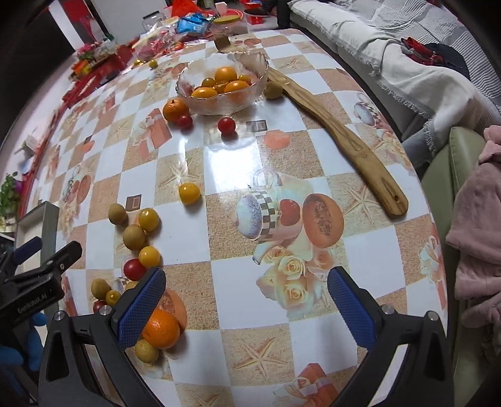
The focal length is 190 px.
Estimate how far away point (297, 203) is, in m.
0.181
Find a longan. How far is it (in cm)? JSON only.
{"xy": [146, 351], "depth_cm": 13.3}
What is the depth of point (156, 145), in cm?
23.1
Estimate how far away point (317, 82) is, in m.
0.229
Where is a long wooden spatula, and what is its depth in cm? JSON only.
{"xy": [360, 153], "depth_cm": 17.5}
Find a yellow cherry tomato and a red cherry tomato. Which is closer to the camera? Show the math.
Yellow cherry tomato: pixel (189, 193), depth ≈ 18.2 cm
Red cherry tomato: pixel (185, 122), depth ≈ 22.0 cm
Compare the depths: 18.2 < 22.0
Closer: yellow cherry tomato
